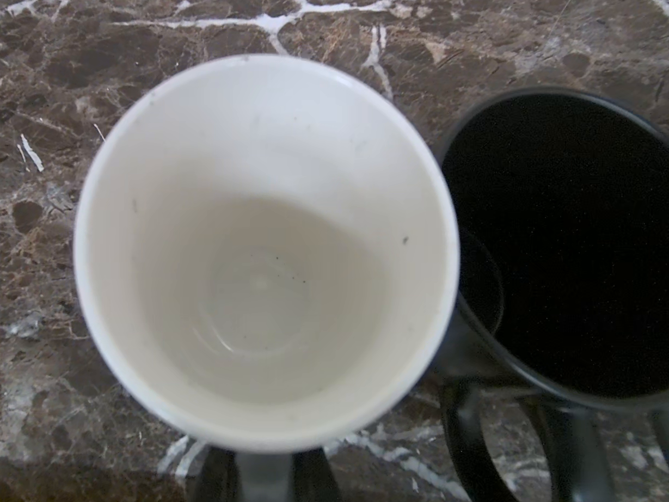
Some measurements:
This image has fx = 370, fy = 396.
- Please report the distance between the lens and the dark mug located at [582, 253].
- 155 millimetres
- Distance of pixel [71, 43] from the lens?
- 195 millimetres
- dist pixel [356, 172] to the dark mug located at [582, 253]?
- 101 millimetres
